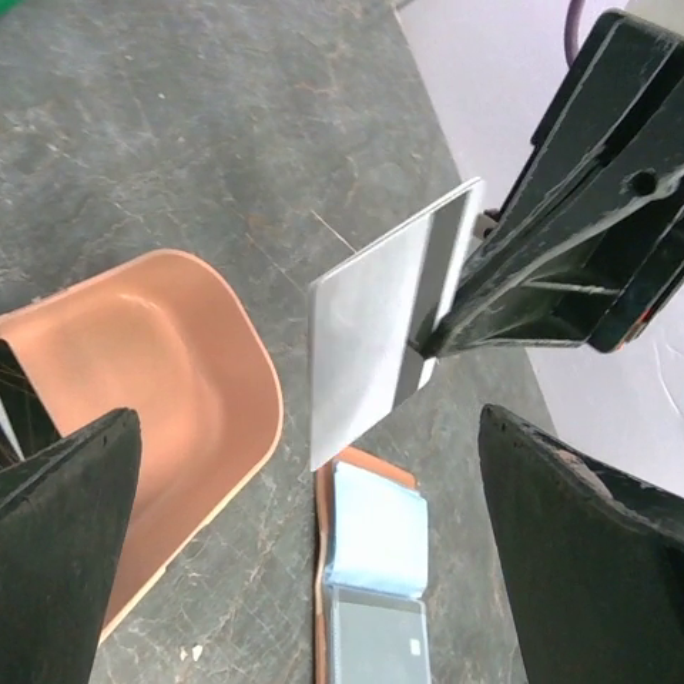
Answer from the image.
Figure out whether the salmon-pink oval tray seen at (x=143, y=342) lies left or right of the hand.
left
